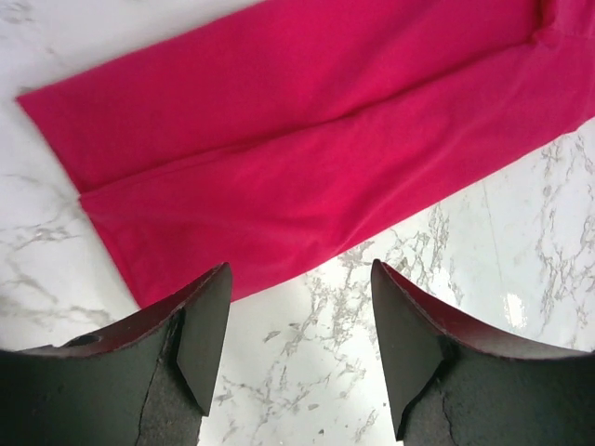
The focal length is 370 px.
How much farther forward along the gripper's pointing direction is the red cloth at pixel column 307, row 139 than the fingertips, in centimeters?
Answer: Approximately 12.8 centimeters.
